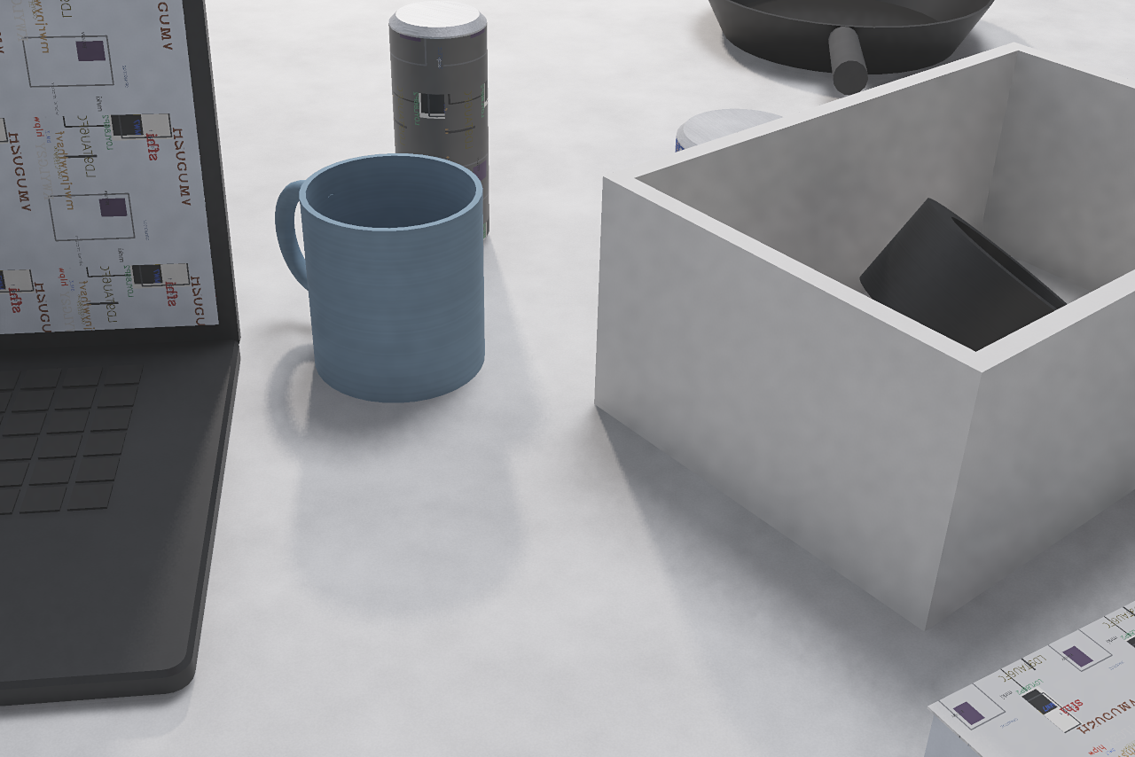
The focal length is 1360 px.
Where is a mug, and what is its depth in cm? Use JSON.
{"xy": [390, 280], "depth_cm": 61.8}
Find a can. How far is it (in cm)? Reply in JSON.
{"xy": [442, 86], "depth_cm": 72.6}
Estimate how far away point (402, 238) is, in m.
0.608
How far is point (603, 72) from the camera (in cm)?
104.1
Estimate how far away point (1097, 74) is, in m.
0.713
